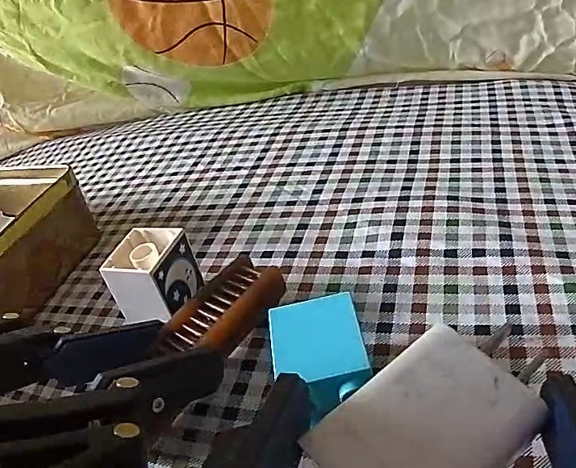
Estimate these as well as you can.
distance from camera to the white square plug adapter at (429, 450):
3.7 in
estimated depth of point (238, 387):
7.6 in
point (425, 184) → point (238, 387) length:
6.4 in
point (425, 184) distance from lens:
11.2 in
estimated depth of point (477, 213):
9.8 in
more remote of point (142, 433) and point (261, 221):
point (261, 221)
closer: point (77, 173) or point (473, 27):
point (473, 27)
